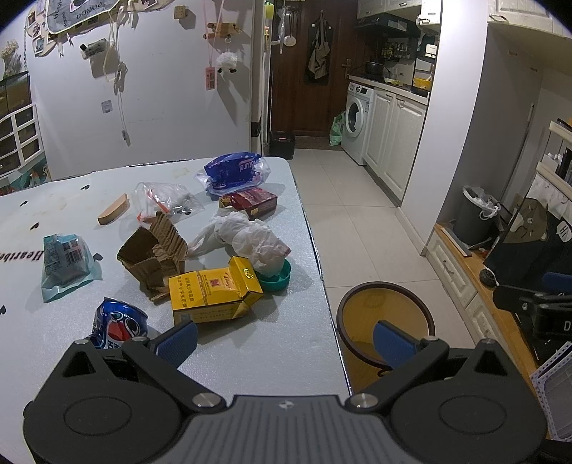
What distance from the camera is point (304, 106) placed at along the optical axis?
275.5 centimetres

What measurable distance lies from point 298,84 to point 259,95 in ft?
6.791

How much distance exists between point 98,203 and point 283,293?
453 millimetres

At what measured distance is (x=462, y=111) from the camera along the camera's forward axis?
99.1 centimetres

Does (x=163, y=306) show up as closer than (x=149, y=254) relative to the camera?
Yes

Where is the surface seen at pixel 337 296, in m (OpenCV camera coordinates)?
(0.255, 0.175, 1.283)

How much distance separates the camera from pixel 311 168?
7.824 ft

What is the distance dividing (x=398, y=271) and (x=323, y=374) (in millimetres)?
1344

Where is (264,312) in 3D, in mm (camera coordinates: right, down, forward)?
(-23, 58, 296)

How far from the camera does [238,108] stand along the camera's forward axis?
0.972m

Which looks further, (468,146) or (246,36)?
(468,146)

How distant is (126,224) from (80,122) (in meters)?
1.014

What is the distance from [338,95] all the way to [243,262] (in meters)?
3.160

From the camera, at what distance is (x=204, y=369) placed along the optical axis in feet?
0.786

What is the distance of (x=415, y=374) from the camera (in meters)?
0.069

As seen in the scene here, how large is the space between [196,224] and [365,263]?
1217mm

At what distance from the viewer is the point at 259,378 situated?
0.778 feet

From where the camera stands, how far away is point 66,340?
9.28 inches

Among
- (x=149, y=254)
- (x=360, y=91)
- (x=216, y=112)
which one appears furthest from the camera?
(x=360, y=91)

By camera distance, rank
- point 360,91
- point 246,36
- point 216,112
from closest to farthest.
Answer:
point 246,36 < point 216,112 < point 360,91

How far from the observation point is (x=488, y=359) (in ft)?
0.235

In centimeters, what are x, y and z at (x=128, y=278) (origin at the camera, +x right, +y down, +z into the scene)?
(-21.5, 2.4, 32.0)

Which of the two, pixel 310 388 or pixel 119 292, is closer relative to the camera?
pixel 310 388
